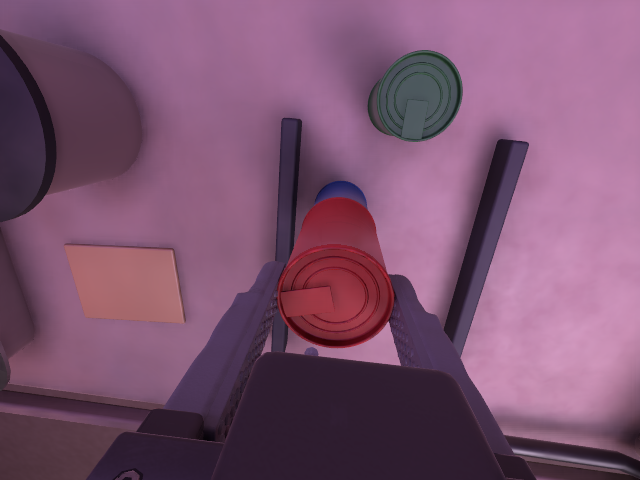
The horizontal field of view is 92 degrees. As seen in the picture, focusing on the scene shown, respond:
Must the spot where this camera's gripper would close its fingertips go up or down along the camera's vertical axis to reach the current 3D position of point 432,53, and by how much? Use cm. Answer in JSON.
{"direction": "up", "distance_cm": 13.6}

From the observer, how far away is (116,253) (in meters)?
0.353

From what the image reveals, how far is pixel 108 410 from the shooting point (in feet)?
1.434

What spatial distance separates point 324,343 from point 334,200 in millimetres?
97

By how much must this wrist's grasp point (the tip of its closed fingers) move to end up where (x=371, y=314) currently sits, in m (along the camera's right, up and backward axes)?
(0.016, -0.012, 0.020)

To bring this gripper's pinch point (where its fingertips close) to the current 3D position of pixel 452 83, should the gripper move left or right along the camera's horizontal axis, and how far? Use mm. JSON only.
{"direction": "right", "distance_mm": 76}

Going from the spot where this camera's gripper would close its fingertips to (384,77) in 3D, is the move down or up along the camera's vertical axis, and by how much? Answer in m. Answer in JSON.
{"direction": "up", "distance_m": 0.125}

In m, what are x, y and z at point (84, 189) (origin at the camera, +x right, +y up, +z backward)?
(-0.253, 0.054, -0.335)

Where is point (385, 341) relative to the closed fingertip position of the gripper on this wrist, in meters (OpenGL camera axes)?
(0.071, -0.100, -0.209)

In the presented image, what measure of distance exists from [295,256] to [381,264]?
0.129ft

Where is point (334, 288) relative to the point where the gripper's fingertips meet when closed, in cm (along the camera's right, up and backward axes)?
(-0.1, 0.0, 2.4)

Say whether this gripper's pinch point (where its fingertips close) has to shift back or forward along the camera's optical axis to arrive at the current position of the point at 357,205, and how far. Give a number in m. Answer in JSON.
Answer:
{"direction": "forward", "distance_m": 0.042}

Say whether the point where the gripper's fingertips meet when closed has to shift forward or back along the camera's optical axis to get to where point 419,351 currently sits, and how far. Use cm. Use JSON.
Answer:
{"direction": "back", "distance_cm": 6.3}

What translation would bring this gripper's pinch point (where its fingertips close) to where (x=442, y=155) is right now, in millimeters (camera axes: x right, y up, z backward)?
(108, 103, -128)

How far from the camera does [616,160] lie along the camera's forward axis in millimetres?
286

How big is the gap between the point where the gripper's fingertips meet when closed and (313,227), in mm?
32

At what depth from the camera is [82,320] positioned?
39.9 centimetres

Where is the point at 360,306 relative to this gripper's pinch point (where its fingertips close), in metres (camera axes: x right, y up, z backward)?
(0.011, -0.008, 0.021)

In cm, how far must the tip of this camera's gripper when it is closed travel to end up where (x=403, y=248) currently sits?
18.4

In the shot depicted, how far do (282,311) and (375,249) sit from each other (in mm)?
53
